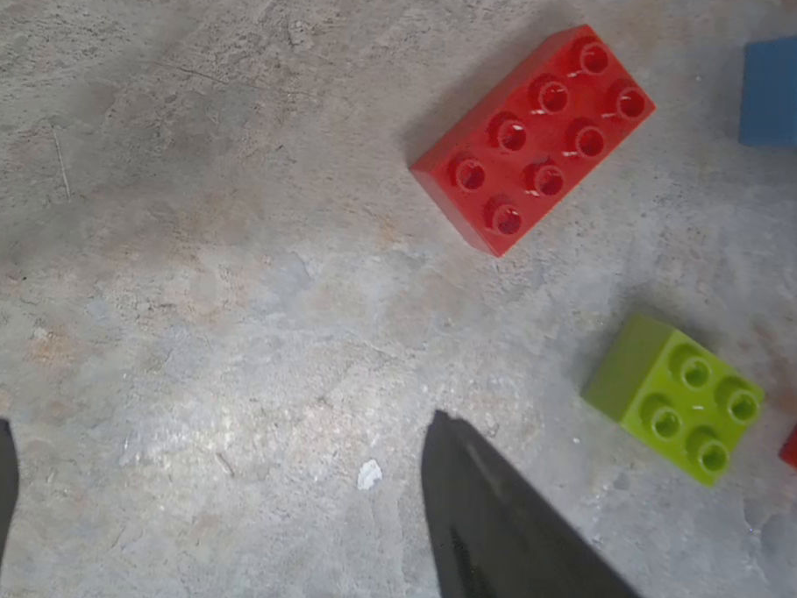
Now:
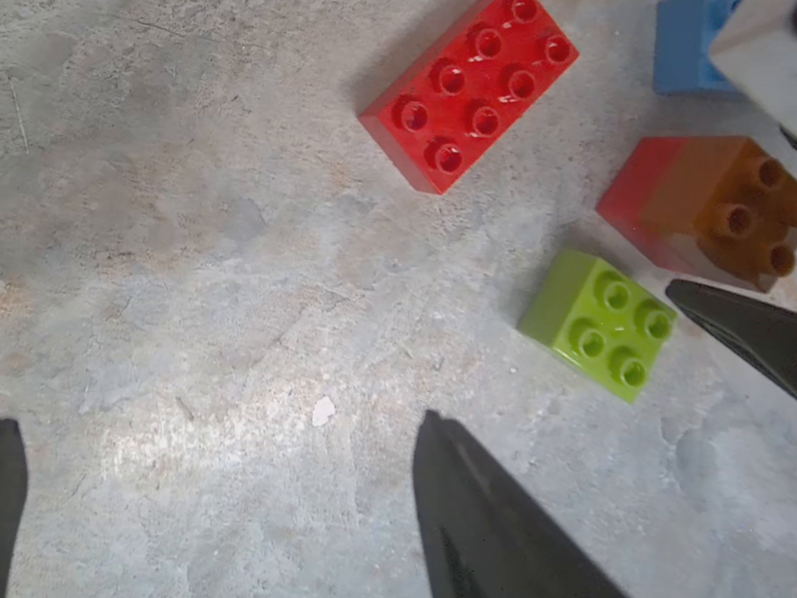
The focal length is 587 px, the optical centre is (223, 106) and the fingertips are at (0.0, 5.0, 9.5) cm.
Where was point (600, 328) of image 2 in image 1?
[675, 406]
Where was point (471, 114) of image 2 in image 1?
[533, 173]
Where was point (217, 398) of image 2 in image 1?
[258, 456]
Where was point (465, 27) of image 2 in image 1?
[527, 78]
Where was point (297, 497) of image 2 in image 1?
[341, 562]
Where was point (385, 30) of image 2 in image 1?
[439, 76]
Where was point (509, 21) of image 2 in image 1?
[577, 72]
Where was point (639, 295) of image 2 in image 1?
[721, 372]
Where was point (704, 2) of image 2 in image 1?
out of view
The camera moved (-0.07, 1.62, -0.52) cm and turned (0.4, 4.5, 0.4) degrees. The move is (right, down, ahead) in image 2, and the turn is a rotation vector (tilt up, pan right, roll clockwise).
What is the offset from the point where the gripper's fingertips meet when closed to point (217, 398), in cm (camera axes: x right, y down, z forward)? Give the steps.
Same point in image 1: (258, 456)
Lens distortion: small
With the camera's turn undone = (258, 456) rotated by (-0.4, -4.5, -0.4) degrees = (214, 461)
Parallax in y = 461 - 398 = 63 px
Pixels from centre = 461 - 106 = 355 px
Depth = (focal length * move down - pixels from centre * move ahead) / parallax = (587 * 1.62 - 355 * (-0.52)) / 63 = (950.94 - (-184.6)) / 63 = 1135.54 / 63 = 18.0 cm
Right of the camera ~ -0.2 cm
Down from the camera ~ 8.4 cm
Offset = (right, down, depth) - fingertips = (-0.2, 8.4, 18.0) - (0.0, 5.0, 9.5) = (-0.2, 3.4, 8.5) cm
Between the fingers? no
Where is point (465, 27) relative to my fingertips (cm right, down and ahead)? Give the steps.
Same point in image 1: (527, 78)
Lens distortion: small
With the camera's turn undone = (527, 78) rotated by (-0.4, -4.5, -0.4) degrees = (470, 81)
Parallax in y = 81 - 27 = 54 px
Pixels from centre = 81 - 106 = -25 px
Depth = (focal length * move down - pixels from centre * move ahead) / parallax = (587 * 1.62 - (-25) * (-0.52)) / 54 = (950.94 - 13) / 54 = 937.94 / 54 = 17.4 cm
Right of the camera = (x - centre x) * depth / focal length = (465 - 223) * 17.4 / 587 = 7.2 cm
Down from the camera = (y - centre y) * depth / focal length = (27 - 106) * 17.4 / 587 = -2.3 cm
Offset = (right, down, depth) - fingertips = (7.2, -2.3, 17.4) - (0.0, 5.0, 9.5) = (7.2, -7.3, 7.9) cm
Between the fingers? no
